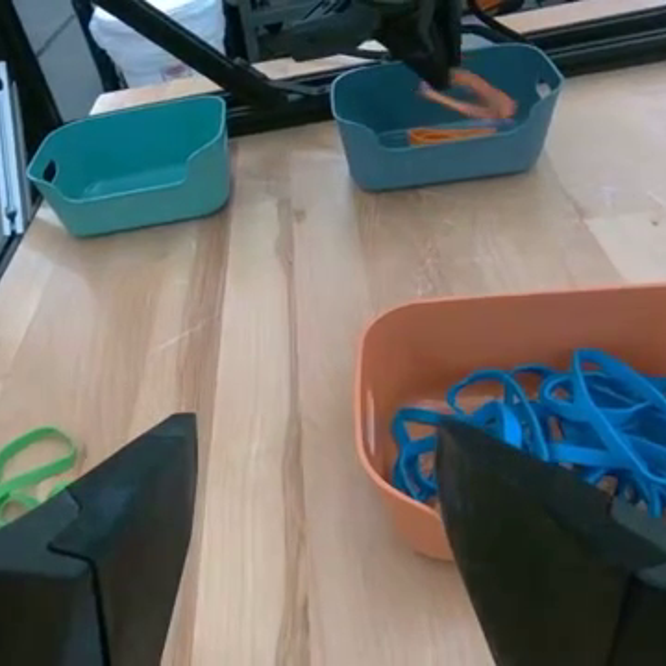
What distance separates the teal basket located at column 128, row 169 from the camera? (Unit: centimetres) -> Approx. 52.7cm
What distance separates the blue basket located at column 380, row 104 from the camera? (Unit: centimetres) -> Approx. 48.0cm
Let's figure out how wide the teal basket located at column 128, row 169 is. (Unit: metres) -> Approx. 0.143m
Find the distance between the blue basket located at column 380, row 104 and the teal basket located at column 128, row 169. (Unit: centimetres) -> Approx. 22.1cm
